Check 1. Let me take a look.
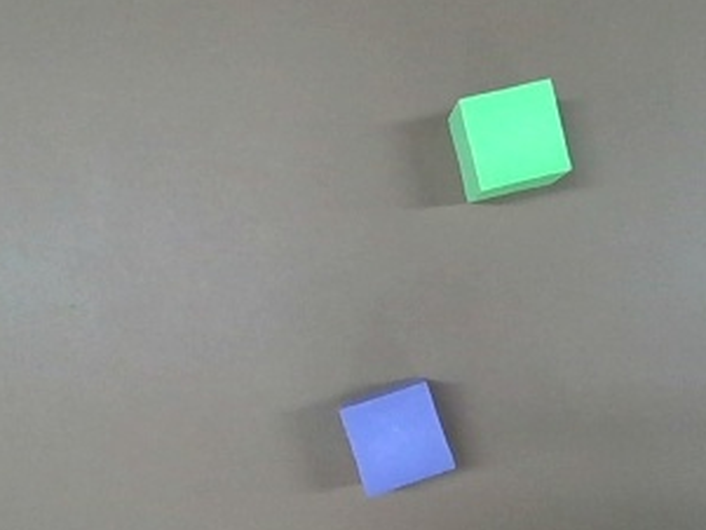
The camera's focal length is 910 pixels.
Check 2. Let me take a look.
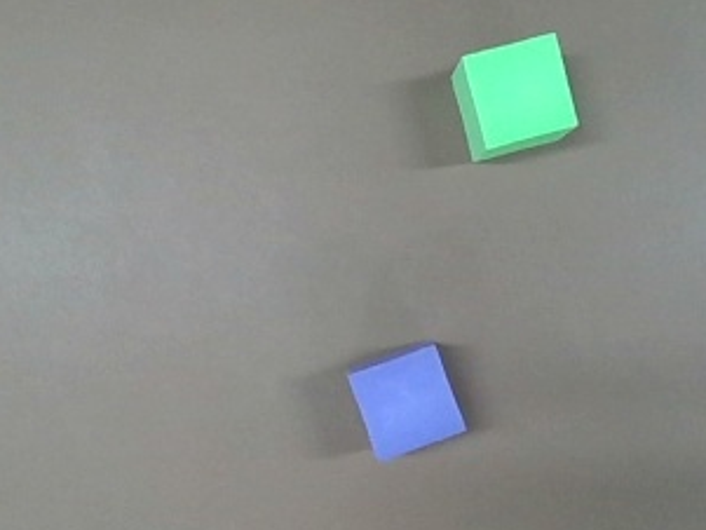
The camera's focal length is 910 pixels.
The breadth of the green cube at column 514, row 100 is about 2.7 inches.
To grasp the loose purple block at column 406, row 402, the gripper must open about 2.4 inches.
